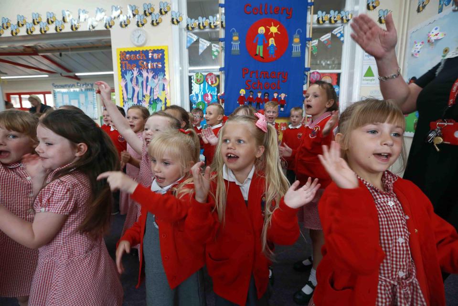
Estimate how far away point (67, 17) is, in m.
4.258
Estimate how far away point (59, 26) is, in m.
4.289
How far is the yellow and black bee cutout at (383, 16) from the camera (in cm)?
391.2
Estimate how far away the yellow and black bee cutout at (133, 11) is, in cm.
416.8
